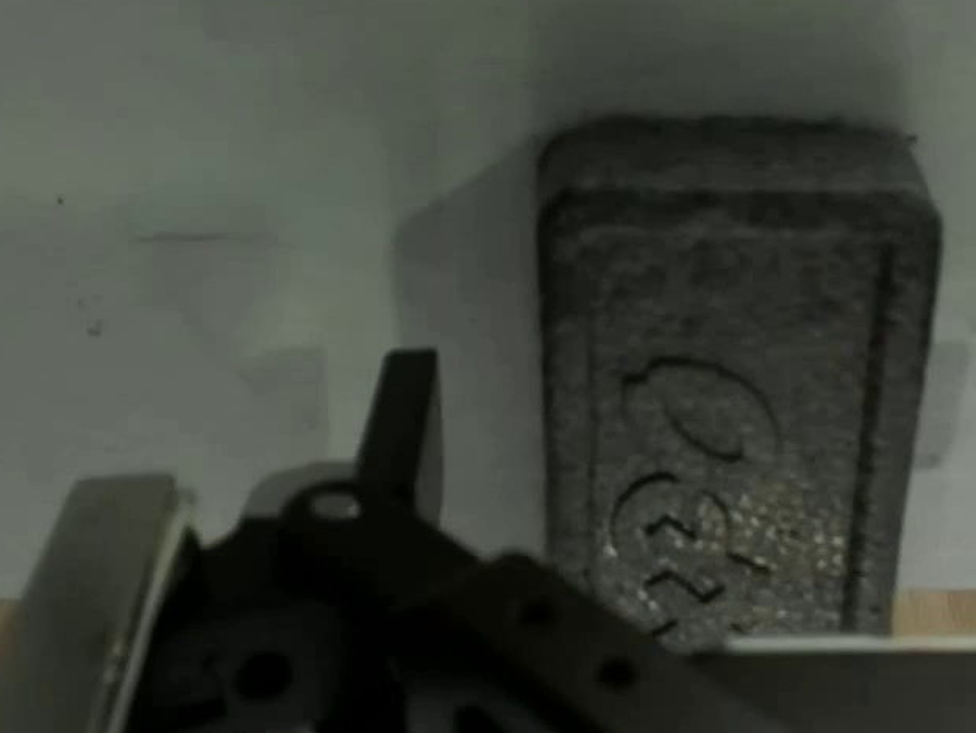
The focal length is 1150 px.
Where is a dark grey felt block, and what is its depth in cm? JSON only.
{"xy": [736, 232], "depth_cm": 14.8}
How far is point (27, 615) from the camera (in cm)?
9.5
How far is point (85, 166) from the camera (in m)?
0.184
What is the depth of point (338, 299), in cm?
18.8
